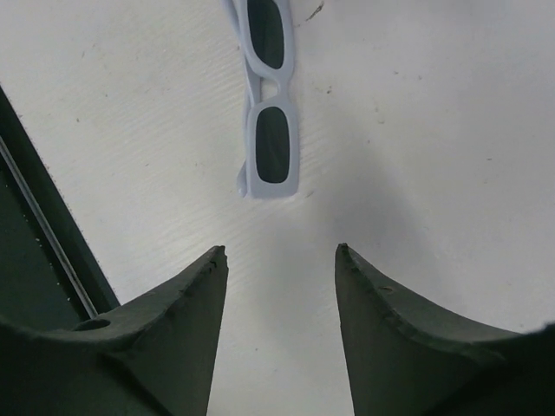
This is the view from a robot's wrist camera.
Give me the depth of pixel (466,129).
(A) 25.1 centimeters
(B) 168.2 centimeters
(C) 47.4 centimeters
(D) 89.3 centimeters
(A) 25.1 centimeters
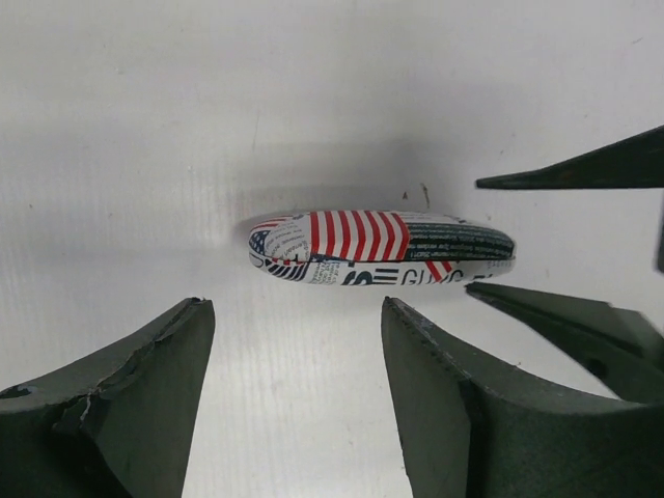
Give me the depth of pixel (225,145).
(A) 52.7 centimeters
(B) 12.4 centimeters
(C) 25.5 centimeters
(C) 25.5 centimeters
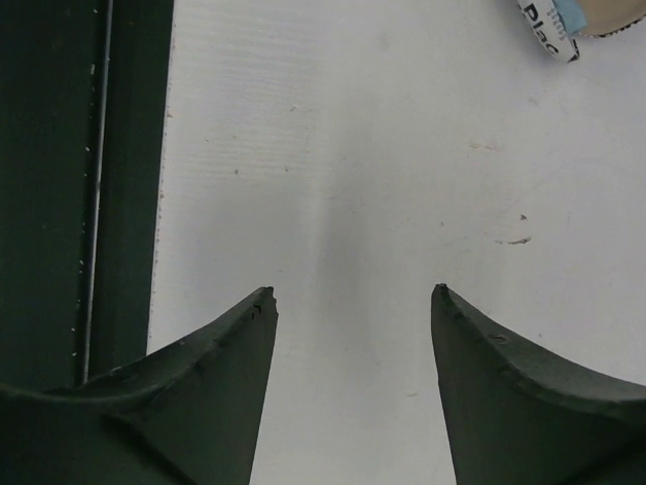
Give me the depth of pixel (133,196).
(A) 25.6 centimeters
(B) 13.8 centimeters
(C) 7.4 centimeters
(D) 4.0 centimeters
(A) 25.6 centimeters
